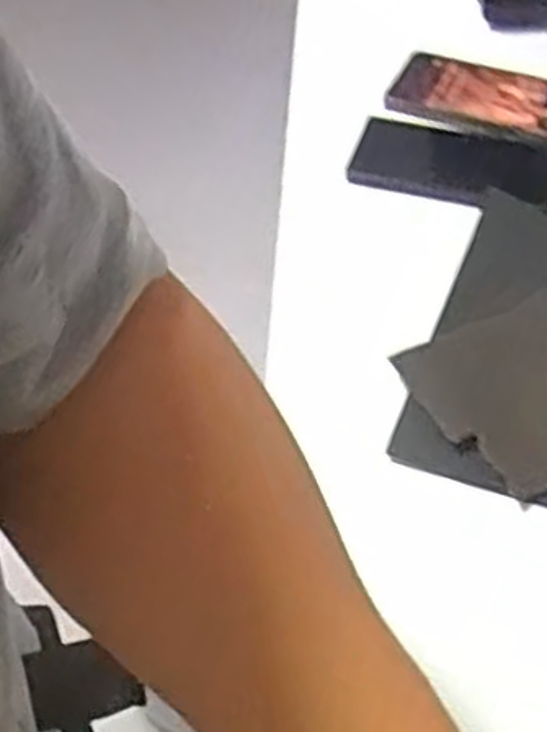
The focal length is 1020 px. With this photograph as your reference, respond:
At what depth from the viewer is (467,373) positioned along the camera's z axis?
0.56 meters

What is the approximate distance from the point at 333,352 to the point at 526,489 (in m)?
0.29

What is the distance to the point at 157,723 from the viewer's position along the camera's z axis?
120.2cm

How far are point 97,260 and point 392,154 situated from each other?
0.45m

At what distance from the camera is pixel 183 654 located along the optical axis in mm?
298

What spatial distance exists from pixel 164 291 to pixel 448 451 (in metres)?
0.26

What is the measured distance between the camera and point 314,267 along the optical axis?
2.480 feet

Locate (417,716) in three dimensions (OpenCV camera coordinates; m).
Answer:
(0.041, 0.100, 0.289)

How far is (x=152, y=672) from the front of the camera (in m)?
0.31

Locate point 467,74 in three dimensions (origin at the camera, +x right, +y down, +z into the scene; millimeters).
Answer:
(149, -223, 762)

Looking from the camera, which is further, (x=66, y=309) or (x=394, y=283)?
(x=394, y=283)

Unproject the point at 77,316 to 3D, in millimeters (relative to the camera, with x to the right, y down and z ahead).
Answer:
(-52, -13, 277)

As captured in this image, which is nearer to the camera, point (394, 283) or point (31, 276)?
point (31, 276)

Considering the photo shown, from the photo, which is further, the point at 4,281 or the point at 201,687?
the point at 201,687

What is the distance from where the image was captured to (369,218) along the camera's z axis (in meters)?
0.71

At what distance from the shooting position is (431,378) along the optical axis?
1.827 feet

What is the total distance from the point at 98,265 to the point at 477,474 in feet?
0.98

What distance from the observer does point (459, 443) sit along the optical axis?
533mm

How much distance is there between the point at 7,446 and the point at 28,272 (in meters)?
0.07

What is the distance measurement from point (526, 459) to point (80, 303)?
0.31 meters

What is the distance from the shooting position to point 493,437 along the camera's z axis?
1.748ft

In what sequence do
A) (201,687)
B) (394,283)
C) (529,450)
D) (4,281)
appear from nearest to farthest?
1. (4,281)
2. (201,687)
3. (529,450)
4. (394,283)

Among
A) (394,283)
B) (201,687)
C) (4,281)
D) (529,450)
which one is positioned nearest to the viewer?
(4,281)
